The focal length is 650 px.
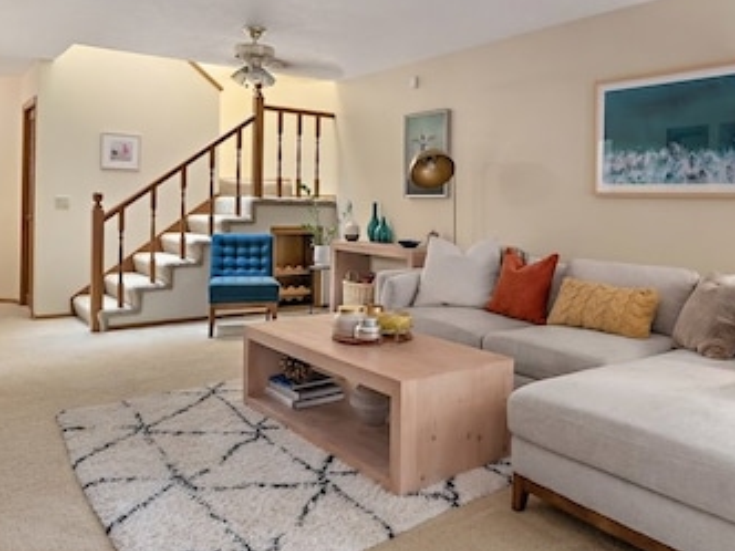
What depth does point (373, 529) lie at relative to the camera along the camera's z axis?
240 cm

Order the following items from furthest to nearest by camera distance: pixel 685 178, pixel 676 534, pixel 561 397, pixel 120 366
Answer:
1. pixel 120 366
2. pixel 685 178
3. pixel 561 397
4. pixel 676 534

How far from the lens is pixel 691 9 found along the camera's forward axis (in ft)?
10.9

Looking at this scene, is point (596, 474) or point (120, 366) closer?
point (596, 474)

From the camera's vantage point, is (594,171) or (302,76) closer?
(594,171)

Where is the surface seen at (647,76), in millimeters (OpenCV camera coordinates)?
(1676, -1191, 3606)

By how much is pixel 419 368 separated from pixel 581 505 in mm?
839

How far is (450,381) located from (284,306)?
4728 mm

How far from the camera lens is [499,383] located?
9.29 feet

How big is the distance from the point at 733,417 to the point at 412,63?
4.50m

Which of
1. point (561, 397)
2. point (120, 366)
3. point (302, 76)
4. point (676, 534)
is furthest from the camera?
point (302, 76)

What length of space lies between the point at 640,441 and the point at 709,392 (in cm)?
44

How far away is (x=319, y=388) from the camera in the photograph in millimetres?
3566

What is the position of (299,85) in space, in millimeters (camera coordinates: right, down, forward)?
(-844, -2493, 8517)

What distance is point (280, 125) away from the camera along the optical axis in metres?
6.87

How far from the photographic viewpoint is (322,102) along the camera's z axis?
330 inches

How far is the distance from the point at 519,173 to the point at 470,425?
2.42 meters

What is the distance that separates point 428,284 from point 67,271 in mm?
4102

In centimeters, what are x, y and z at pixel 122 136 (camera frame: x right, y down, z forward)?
(-249, -148, 716)

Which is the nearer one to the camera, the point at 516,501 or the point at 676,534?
the point at 676,534

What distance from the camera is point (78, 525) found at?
2583 millimetres

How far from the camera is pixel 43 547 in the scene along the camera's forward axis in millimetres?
2439

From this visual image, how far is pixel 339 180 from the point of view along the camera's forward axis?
274 inches
